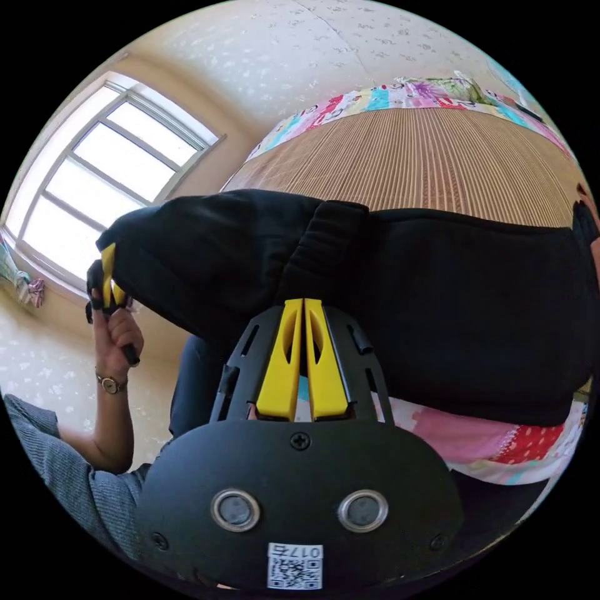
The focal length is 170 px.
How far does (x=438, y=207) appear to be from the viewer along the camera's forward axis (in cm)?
18.1

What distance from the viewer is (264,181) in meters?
0.54
